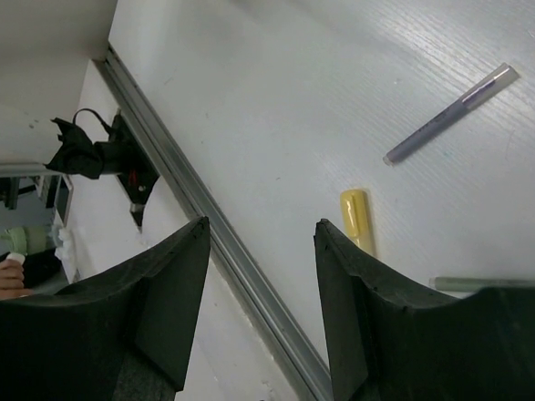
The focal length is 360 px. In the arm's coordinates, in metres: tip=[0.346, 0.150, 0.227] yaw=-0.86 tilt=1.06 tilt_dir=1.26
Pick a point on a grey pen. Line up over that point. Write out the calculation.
Grey pen: at (505, 75)
Where the gripper would land: (437, 196)
Gap right in the picture ~ 0.050 m
Gap up in the picture ~ 0.093 m
Picture right, in the arm's axes = (cos(yaw), sin(yaw)) = (cos(-0.86), sin(-0.86)) = (0.652, -0.758)
Picture up, in the arm's axes = (-sin(yaw), cos(yaw)) = (0.758, 0.652)
Move = gap right * picture right + gap up * picture up = 0.050 * (0.652, -0.758) + 0.093 * (0.758, 0.652) = (0.103, 0.023) m
Goal = tip + move = (0.346, 0.150) + (0.103, 0.023) = (0.449, 0.173) m
Length of the move = sqrt(0.103**2 + 0.023**2) = 0.106 m
Lined up before moving (within 0.02 m)? 0.106 >= 0.02, so no
